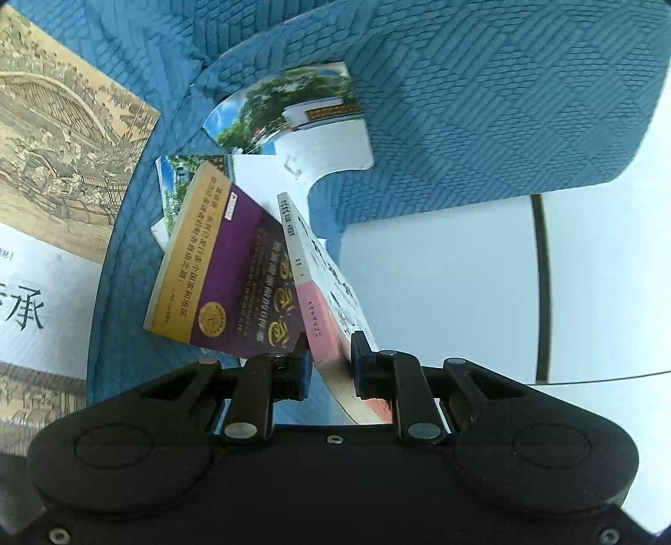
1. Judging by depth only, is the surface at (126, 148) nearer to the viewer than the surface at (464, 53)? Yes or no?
yes
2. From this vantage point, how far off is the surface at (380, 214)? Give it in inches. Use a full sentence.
The z-distance from the camera to the surface at (380, 214) is 20.0 inches.
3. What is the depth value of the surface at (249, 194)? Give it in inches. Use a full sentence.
From the lens, the surface at (249, 194) is about 13.1 inches away.
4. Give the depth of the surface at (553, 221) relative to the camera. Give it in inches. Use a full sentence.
The camera is separated from the surface at (553, 221) by 18.5 inches.
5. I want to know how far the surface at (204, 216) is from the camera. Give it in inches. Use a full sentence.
As far as I can tell, the surface at (204, 216) is 10.3 inches from the camera.
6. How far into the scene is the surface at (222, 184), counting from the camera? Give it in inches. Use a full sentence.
Measured from the camera, the surface at (222, 184) is 11.1 inches away.
